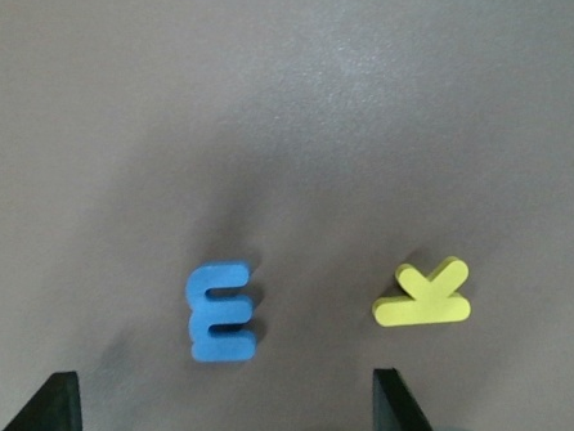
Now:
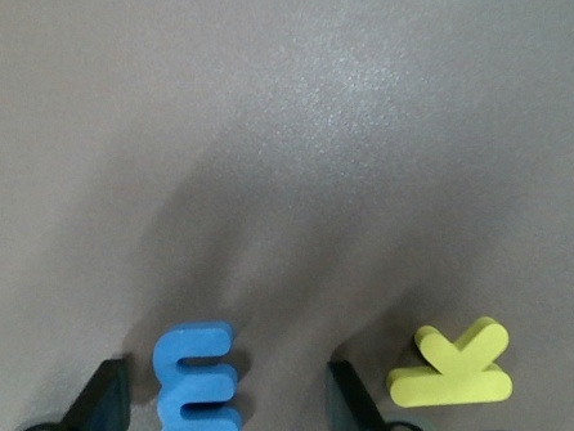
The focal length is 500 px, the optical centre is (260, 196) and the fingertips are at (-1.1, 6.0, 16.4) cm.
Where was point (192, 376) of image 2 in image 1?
[217, 303]
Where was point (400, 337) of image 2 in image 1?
[384, 272]
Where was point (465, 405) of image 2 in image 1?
[433, 324]
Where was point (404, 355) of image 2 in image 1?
[387, 286]
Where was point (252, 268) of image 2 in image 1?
[266, 217]
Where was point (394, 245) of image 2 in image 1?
[380, 199]
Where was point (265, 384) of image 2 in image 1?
[276, 310]
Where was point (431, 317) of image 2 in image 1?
[408, 256]
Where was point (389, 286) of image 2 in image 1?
[375, 232]
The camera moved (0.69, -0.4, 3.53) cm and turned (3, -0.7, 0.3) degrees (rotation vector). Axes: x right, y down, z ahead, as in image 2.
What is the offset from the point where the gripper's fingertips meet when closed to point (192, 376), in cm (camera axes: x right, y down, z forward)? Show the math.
Match in image 1: (217, 303)
Lens distortion: small
With the camera's turn undone = (217, 303) rotated by (-3, 0.7, -0.3) degrees = (223, 331)
Disparity in y = 331 - 376 = -45 px
Pixels from centre = 331 - 196 = 135 px
Depth = (focal length · move down - pixels from centre · move ahead) / disparity = (500 · (-0.4) - 135 · 3.53) / (-45) = (-200 - 476.55) / (-45) = -676.55 / (-45) = 15.0 cm
Right of the camera = (x - centre x) · depth / focal length = (192 - 260) · 15.0 / 500 = -2.0 cm
Down from the camera = (y - centre y) · depth / focal length = (376 - 196) · 15.0 / 500 = 5.4 cm
Offset = (right, down, depth) - fingertips = (-2.0, 5.4, 15.0) - (-1.1, 6.0, 16.4) = (-0.9, -0.6, -1.4) cm
Between the fingers? yes
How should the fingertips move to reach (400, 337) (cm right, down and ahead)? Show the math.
Match in image 1: (384, 272)
Lens distortion: small
With the camera's turn undone = (384, 272) rotated by (-3, 0.7, -0.3) degrees = (392, 299)
Disparity in y = 299 - 337 = -38 px
Pixels from centre = 299 - 196 = 103 px
Depth = (focal length · move down - pixels from centre · move ahead) / disparity = (500 · (-0.4) - 103 · 3.53) / (-38) = (-200 - 363.59) / (-38) = -563.59 / (-38) = 14.8 cm
Right of the camera = (x - centre x) · depth / focal length = (400 - 260) · 14.8 / 500 = 4.1 cm
Down from the camera = (y - centre y) · depth / focal length = (337 - 196) · 14.8 / 500 = 4.2 cm
Offset = (right, down, depth) - fingertips = (4.1, 4.2, 14.8) - (-1.1, 6.0, 16.4) = (5.2, -1.8, -1.6) cm
Between the fingers? no
